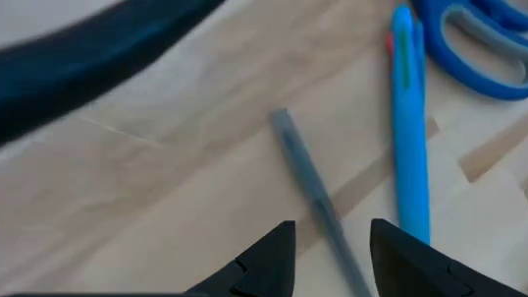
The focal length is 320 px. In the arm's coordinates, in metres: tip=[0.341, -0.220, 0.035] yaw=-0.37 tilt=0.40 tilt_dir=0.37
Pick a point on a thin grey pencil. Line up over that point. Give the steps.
Thin grey pencil: at (324, 210)
Where the gripper would land: (303, 214)
Gap right in the picture ≈ 0.010 m
Gap up in the picture ≈ 0.001 m
Picture right, in the arm's axes = (cos(yaw), sin(yaw)) = (cos(-0.37), sin(-0.37)) = (0.932, -0.362)
Picture up, in the arm's axes = (-sin(yaw), cos(yaw)) = (0.362, 0.932)
Move = gap right * picture right + gap up * picture up = 0.010 * (0.932, -0.362) + 0.001 * (0.362, 0.932) = (0.010, -0.003) m
New position = tip + move = (0.341, -0.220) + (0.010, -0.003) = (0.351, -0.223) m
Distance to move = sqrt(0.010^2 + (-0.003)^2) = 0.010 m
Already lined up (within 0.02 m)? 0.010 < 0.02, so yes
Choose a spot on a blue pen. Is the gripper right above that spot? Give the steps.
Blue pen: at (411, 129)
Where the gripper would land: (303, 214)
Gap right in the picture ≈ 0.047 m
Gap up in the picture ≈ 0.039 m
Picture right, in the arm's axes = (cos(yaw), sin(yaw)) = (cos(-0.37), sin(-0.37)) = (0.932, -0.362)
Picture up, in the arm's axes = (-sin(yaw), cos(yaw)) = (0.362, 0.932)
Move = gap right * picture right + gap up * picture up = 0.047 * (0.932, -0.362) + 0.039 * (0.362, 0.932) = (0.058, 0.019) m
New position = tip + move = (0.341, -0.220) + (0.058, 0.019) = (0.399, -0.201) m
Distance to move = sqrt(0.058^2 + 0.019^2) = 0.061 m
Lined up (within 0.02 m)? 0.061 >= 0.02, so no
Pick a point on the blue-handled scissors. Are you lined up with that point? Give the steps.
Blue-handled scissors: at (491, 44)
Where the gripper would land: (303, 214)
Gap right in the picture ≈ 0.096 m
Gap up in the picture ≈ 0.082 m
Picture right, in the arm's axes = (cos(yaw), sin(yaw)) = (cos(-0.37), sin(-0.37)) = (0.932, -0.362)
Picture up, in the arm's axes = (-sin(yaw), cos(yaw)) = (0.362, 0.932)
Move = gap right * picture right + gap up * picture up = 0.096 * (0.932, -0.362) + 0.082 * (0.362, 0.932) = (0.119, 0.042) m
New position = tip + move = (0.341, -0.220) + (0.119, 0.042) = (0.460, -0.178) m
Distance to move = sqrt(0.119^2 + 0.042^2) = 0.126 m
Lined up (within 0.02 m)? 0.126 >= 0.02, so no
